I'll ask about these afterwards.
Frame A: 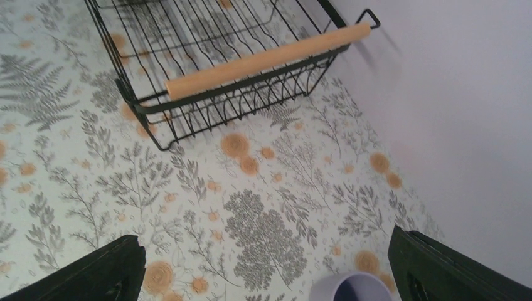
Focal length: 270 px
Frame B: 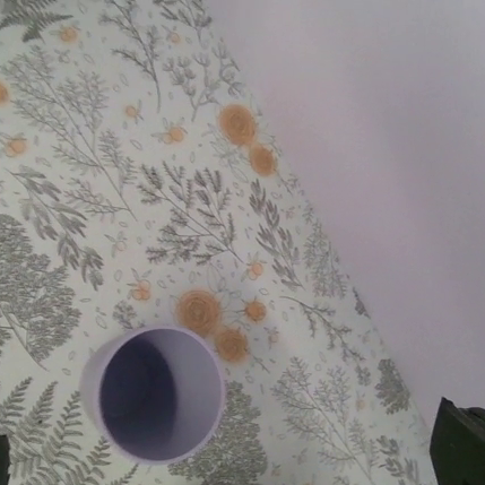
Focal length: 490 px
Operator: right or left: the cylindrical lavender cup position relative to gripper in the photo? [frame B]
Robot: Left
